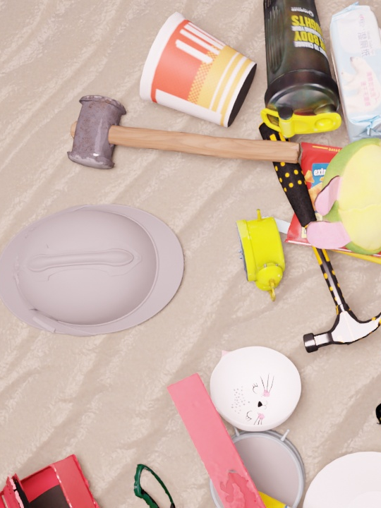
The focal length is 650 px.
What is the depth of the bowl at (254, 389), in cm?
83.1
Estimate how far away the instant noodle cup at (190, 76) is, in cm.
87.4
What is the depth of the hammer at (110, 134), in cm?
86.9
